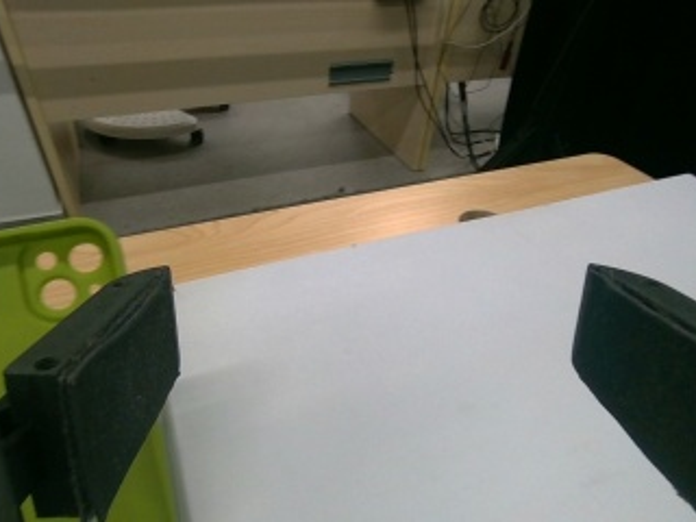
<question>For point (259, 114) and point (616, 196), whose distance to the camera is larger?</question>
<answer>In this photo, of point (259, 114) and point (616, 196), the more distant one is point (259, 114).</answer>
<question>am i right that point (488, 290) is further from camera than point (377, 481)
(yes/no)</question>
<answer>yes</answer>
<question>Looking at this photo, would you say point (664, 414) is nearer to the camera than point (583, 499)? (yes/no)</question>
<answer>yes</answer>
<question>Distance of point (259, 114) relative to point (477, 194)? A rough figure will do.</question>
<answer>The Euclidean distance from point (477, 194) to point (259, 114) measures 176cm.</answer>
<question>need distance point (583, 499) to point (664, 414)
A rough figure will do.</question>
<answer>Straight-line distance, point (583, 499) to point (664, 414): 20cm.</answer>
<question>Let me know whether point (477, 194) is farther from the camera than 90cm. (yes/no)</question>
<answer>no</answer>
